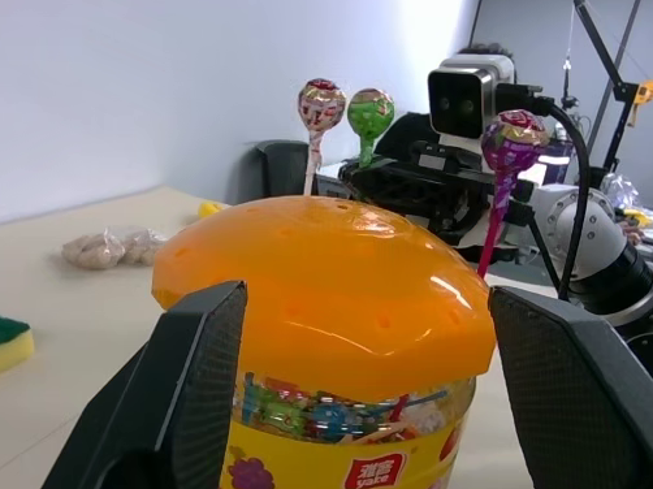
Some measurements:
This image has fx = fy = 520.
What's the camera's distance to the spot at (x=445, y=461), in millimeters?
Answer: 200 millimeters
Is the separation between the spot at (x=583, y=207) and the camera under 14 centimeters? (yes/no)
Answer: no
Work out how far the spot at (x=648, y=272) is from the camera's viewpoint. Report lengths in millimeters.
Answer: 352 millimeters
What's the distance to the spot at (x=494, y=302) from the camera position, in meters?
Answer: 0.107 meters
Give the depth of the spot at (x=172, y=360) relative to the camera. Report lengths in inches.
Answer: 2.7 inches
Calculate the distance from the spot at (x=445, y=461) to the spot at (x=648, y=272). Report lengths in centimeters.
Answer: 24.3 centimeters
